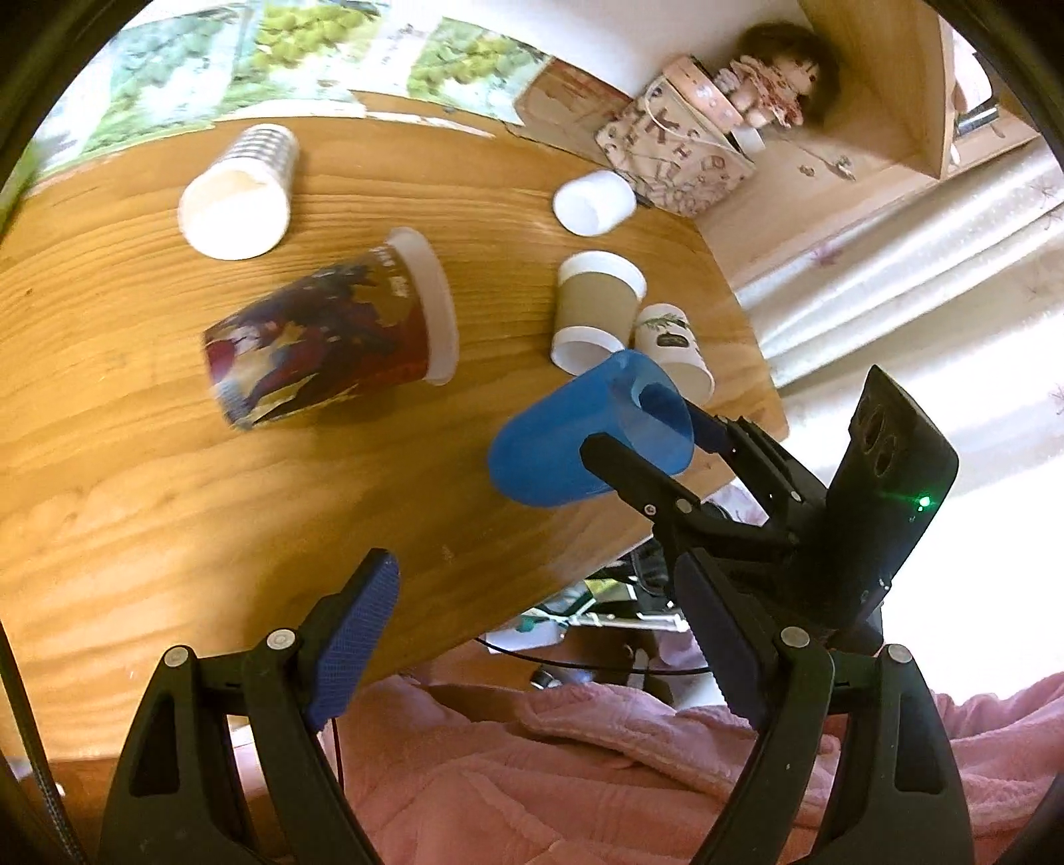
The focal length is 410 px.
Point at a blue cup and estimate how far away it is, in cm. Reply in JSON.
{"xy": [572, 440], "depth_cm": 19.1}
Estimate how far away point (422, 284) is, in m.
0.170
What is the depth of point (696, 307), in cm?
48.9
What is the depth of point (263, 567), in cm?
16.8
